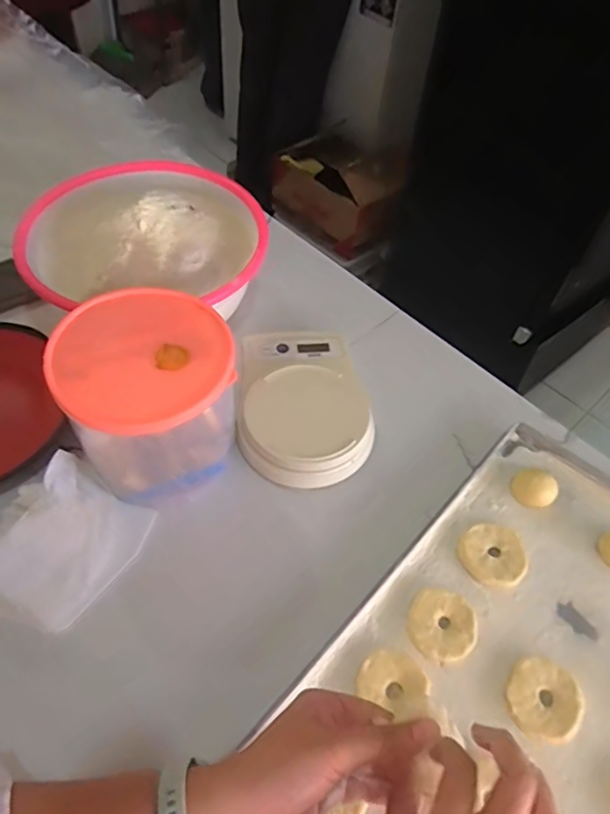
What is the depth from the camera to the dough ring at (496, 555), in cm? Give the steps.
Edge pixels: (457, 555), (526, 555)
True size across the line of sight ≈ 6.4 cm
Apparent size = 526 - 457 = 69 px
Focal length ≈ 570 px
Depth = focal length * true size / apparent size = 570 * 6.4 / 69 = 52.9 cm
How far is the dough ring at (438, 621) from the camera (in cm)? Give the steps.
Edge pixels: (442, 588), (442, 664)
True size across the line of sight ≈ 6.5 cm
Apparent size = 664 - 588 = 76 px
Depth = focal length * true size / apparent size = 570 * 6.5 / 76 = 48.8 cm
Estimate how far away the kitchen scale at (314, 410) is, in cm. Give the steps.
Edge pixels: (303, 332), (303, 489)
True size across the line of sight ≈ 16.4 cm
Apparent size = 489 - 332 = 157 px
Depth = focal length * true size / apparent size = 570 * 16.4 / 157 = 59.5 cm
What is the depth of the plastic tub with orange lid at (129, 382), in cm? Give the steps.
Edge pixels: (141, 287), (141, 505)
True size across the line of sight ≈ 19.9 cm
Apparent size = 505 - 287 = 218 px
Depth = focal length * true size / apparent size = 570 * 19.9 / 218 = 52.0 cm
